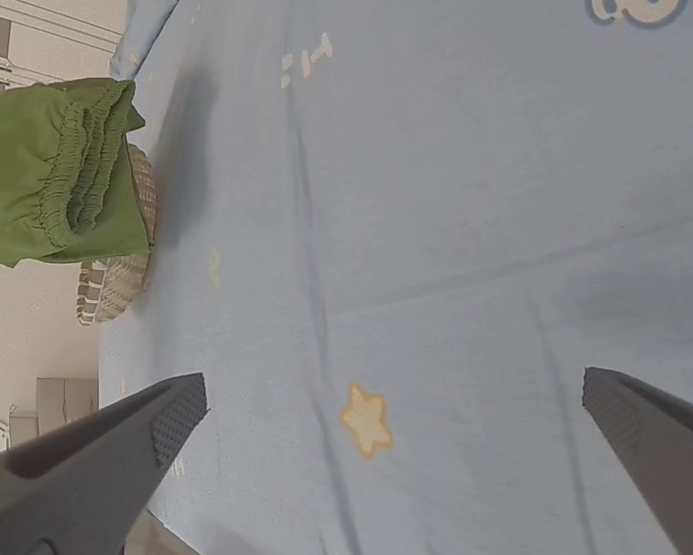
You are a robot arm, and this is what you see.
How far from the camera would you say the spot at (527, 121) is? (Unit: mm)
145mm

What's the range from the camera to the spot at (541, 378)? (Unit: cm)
14.1cm

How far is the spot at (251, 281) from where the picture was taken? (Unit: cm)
30.8cm

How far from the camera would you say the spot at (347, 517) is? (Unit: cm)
21.7cm

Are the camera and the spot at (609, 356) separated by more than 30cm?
No

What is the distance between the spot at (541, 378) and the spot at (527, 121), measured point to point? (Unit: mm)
101mm

